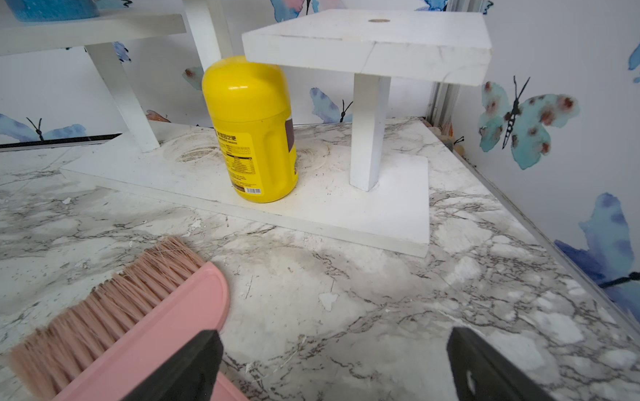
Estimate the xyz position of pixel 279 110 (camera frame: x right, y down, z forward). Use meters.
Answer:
(-0.034, -0.070, 0.210)

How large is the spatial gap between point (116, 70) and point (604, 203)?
534 mm

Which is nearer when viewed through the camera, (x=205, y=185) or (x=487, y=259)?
(x=487, y=259)

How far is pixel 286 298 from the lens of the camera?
0.642 ft

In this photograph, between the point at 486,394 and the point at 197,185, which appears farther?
the point at 197,185

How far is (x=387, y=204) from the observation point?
0.251m

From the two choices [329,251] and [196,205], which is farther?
[196,205]

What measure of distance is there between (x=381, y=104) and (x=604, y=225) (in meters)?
0.250

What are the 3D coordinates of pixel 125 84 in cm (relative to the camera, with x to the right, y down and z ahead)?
(-23.2, -12.8, 30.0)

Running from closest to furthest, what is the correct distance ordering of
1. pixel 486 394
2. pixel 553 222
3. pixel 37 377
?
pixel 486 394 → pixel 37 377 → pixel 553 222

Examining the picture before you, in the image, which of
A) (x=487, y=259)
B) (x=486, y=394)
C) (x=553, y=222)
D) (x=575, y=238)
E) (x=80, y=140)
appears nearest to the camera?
(x=486, y=394)

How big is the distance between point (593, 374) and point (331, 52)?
0.825 feet

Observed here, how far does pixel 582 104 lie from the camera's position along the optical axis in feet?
0.813

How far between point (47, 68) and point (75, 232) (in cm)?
33.8

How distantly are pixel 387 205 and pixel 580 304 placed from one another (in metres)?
0.166

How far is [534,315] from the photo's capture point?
0.180 metres

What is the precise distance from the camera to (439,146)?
0.373 meters

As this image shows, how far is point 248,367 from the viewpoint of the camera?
160 millimetres

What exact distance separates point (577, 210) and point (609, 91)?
0.362 feet

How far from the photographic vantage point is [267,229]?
0.252 metres

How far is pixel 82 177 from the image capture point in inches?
12.42

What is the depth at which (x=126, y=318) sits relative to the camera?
0.181 m

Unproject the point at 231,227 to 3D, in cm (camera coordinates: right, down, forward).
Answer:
(-9.2, 2.6, 25.6)
